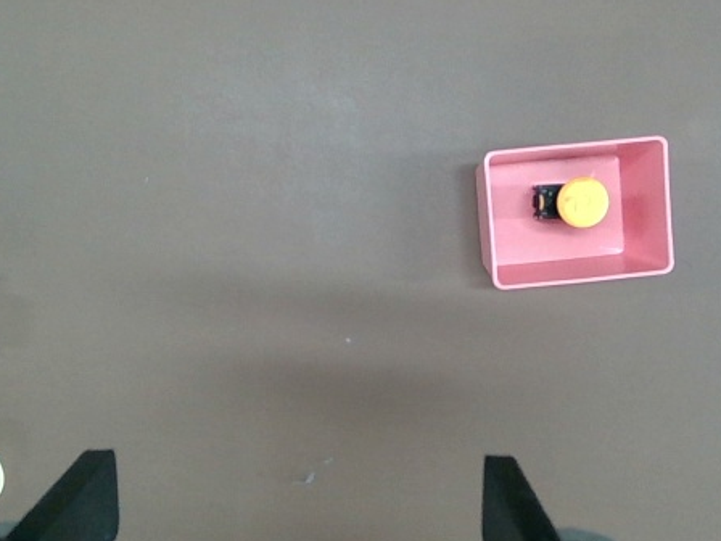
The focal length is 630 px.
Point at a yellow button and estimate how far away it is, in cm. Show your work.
Pixel: (585, 202)
Edge pixels: (564, 220), (601, 184)
Apparent size = √((601 − 564)² + (220 − 184)²) = 52 px
True size ≈ 3.9 cm
Depth = focal length × true size ÷ apparent size = 630 × 3.9 ÷ 52 = 47.2 cm
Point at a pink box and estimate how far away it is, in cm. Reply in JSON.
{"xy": [527, 250], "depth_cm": 56.0}
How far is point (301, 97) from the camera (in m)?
0.55
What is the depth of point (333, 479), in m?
0.58
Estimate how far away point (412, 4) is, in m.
0.54
